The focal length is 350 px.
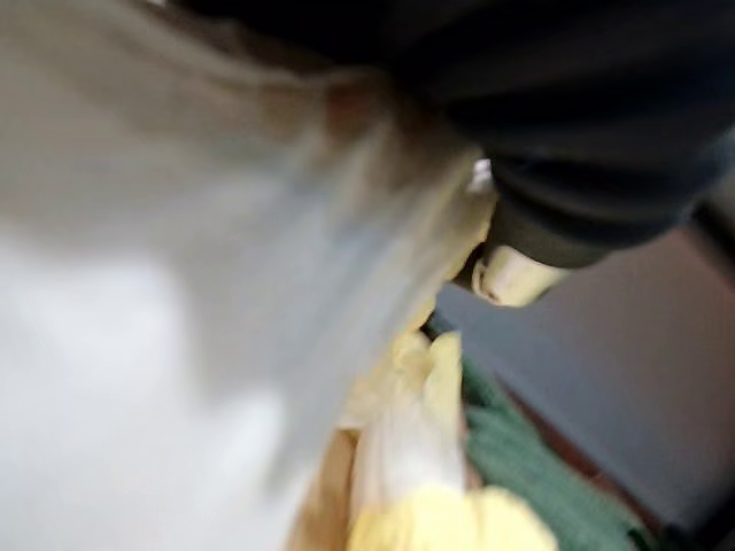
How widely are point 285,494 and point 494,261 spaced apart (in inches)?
3.06

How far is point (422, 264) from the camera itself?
8.7cm

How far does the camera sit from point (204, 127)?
72mm

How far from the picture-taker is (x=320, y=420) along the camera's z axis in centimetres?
9.0

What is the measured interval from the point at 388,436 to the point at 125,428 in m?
0.064

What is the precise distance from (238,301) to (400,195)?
43 mm

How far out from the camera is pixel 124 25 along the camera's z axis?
60mm

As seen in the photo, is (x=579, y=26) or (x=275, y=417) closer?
(x=579, y=26)

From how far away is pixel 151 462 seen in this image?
0.073 meters

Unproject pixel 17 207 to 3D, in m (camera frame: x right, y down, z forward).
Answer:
(-0.080, -0.017, 0.077)

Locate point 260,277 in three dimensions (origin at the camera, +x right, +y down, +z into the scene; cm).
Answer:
(-2.6, -0.2, 7.7)

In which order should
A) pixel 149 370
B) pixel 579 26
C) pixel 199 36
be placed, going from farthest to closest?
pixel 149 370
pixel 199 36
pixel 579 26

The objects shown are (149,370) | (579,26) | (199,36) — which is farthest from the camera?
(149,370)

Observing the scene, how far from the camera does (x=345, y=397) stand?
0.311ft

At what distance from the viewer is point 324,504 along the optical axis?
10.2cm

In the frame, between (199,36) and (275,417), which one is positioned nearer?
(199,36)

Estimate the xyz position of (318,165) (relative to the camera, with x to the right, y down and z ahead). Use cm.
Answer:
(-1.2, -2.5, 7.4)

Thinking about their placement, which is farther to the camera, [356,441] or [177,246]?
[356,441]

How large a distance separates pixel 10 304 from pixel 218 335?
0.039m

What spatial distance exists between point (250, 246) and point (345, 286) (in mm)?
22

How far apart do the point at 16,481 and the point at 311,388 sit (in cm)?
6.8

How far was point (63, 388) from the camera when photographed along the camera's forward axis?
76mm

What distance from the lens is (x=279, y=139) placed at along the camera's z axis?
72 mm
